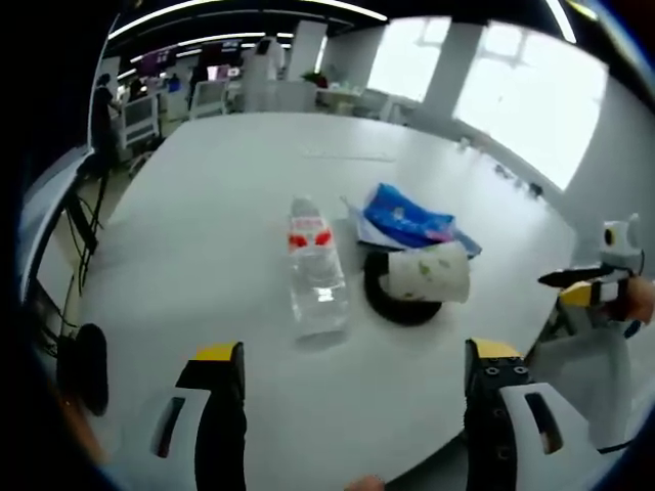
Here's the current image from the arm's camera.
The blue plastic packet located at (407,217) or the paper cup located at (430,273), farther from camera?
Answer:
the blue plastic packet
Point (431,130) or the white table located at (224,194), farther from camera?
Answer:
point (431,130)
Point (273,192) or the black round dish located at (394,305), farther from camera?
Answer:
point (273,192)
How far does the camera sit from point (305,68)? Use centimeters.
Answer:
374.0 cm
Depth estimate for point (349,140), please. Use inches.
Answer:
26.0 in
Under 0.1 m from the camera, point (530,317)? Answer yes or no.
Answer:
no
